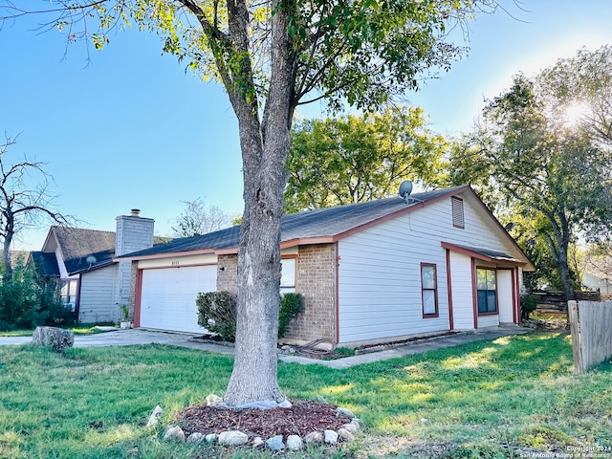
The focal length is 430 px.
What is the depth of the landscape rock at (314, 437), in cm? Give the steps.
Endpoints: (303, 438), (323, 438)
Real size ≈ 17.8 cm
Size in the image = 323 - 303 = 20 px
Depth = focal length · real size / size in the image = 430 · 17.8 / 20 = 382.7 cm
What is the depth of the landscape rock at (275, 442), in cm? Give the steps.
Endpoints: (265, 445), (284, 445)
Real size ≈ 17.1 cm
Size in the image = 284 - 265 = 19 px
Depth = focal length · real size / size in the image = 430 · 17.1 / 19 = 387.0 cm
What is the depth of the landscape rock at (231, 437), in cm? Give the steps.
Endpoints: (217, 438), (248, 438)
Real size ≈ 27.4 cm
Size in the image = 248 - 217 = 31 px
Depth = focal length · real size / size in the image = 430 · 27.4 / 31 = 380.1 cm
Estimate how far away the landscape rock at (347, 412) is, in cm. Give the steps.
Endpoints: (336, 408), (355, 417)
Real size ≈ 23.7 cm
Size in the image = √((355 - 336)² + (417 - 408)²) = 21 px
Depth = focal length · real size / size in the image = 430 · 23.7 / 21 = 485.3 cm
